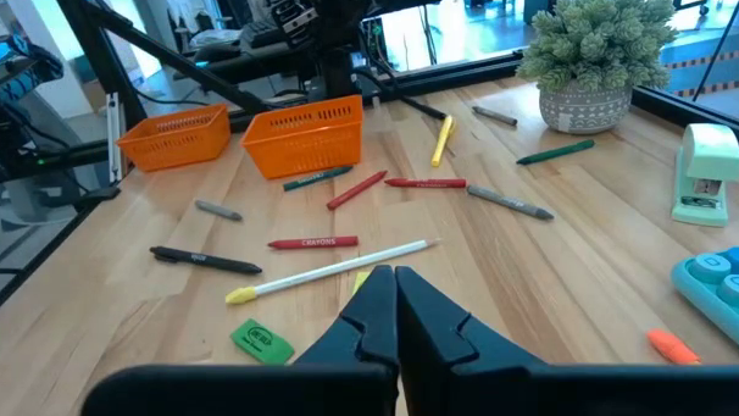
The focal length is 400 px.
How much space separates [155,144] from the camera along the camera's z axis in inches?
22.76

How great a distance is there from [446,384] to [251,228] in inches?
14.73

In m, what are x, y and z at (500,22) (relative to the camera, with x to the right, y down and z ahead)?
(1.473, -2.087, 4.501)

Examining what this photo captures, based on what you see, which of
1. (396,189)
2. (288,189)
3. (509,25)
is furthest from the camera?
(509,25)

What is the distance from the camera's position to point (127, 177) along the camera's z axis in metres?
0.609

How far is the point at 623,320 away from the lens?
0.245 m

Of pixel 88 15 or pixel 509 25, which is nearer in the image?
pixel 88 15

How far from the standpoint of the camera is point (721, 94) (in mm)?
2493

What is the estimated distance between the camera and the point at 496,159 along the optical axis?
0.449m

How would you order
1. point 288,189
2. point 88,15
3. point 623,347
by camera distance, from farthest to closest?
1. point 88,15
2. point 288,189
3. point 623,347

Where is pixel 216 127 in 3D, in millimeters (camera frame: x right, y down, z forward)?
(-237, -124, 603)

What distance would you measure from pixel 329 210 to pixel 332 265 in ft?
0.324

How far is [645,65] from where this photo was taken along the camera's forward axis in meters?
0.394

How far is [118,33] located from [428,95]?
0.499 m

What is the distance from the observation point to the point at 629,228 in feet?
1.034

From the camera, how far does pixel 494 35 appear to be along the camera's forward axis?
4.041 m

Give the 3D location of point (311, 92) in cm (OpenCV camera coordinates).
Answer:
(-9.9, -19.6, 66.9)

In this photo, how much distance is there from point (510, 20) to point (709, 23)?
5.824ft

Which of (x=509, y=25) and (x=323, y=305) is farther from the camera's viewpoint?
(x=509, y=25)

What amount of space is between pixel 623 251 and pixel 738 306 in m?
0.079

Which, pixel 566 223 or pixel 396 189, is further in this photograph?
pixel 396 189

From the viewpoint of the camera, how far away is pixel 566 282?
28.0 cm

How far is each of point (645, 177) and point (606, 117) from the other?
0.095m
